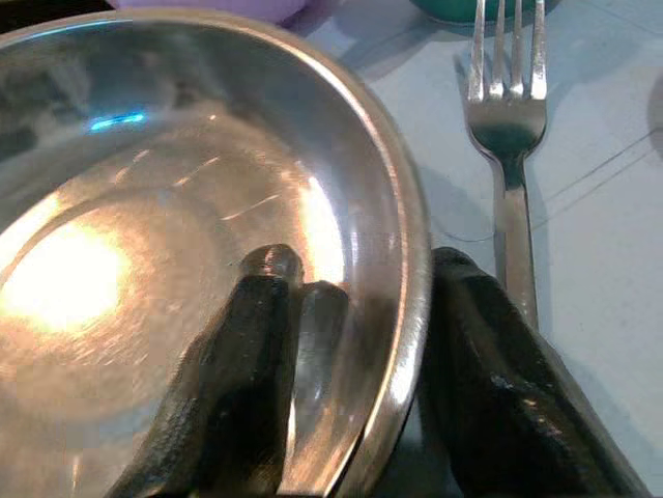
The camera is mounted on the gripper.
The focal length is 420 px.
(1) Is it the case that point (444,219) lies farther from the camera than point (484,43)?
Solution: no
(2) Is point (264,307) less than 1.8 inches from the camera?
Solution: no
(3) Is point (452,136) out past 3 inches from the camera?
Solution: yes
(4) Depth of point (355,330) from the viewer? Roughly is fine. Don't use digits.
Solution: four inches
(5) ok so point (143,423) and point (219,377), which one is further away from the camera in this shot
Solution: point (143,423)
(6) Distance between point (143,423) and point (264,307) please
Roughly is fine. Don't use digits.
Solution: two inches
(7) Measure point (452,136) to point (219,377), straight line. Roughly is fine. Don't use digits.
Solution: four inches
